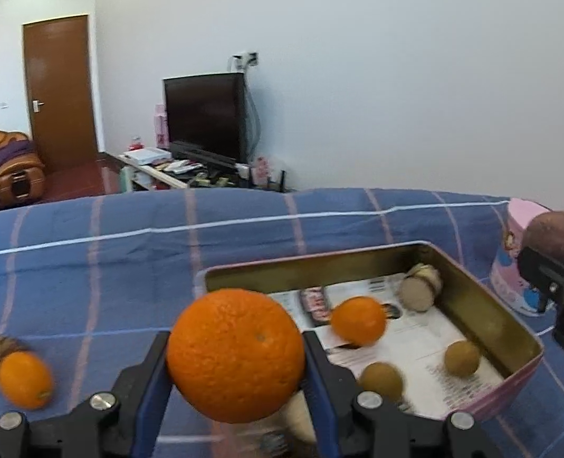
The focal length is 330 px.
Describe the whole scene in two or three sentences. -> A gripper holds a large orange above a blue cloth with pale stripes, where a rectangular tin lined with printed paper holds a smaller orange fruit and some round brown items. Another orange fruit lies on the cloth to the left, and a pink container stands to the right. In the background are a television on a low stand, a brown door and part of a brown armchair against pale walls.
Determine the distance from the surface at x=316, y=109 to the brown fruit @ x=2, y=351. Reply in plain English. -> The actual distance between the surface at x=316, y=109 and the brown fruit @ x=2, y=351 is close to 53.1 inches.
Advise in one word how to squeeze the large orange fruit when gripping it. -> Gently
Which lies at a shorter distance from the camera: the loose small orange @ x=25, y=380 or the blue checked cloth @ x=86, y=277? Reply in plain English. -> Of the loose small orange @ x=25, y=380 and the blue checked cloth @ x=86, y=277, the lower depth value goes to the loose small orange.
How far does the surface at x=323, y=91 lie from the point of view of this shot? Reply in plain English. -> The distance between the lens and the surface at x=323, y=91 is 49.5 inches.
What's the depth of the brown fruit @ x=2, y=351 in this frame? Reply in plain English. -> The camera depth at the brown fruit @ x=2, y=351 is 5.7 inches.
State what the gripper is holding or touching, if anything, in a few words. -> A large orange
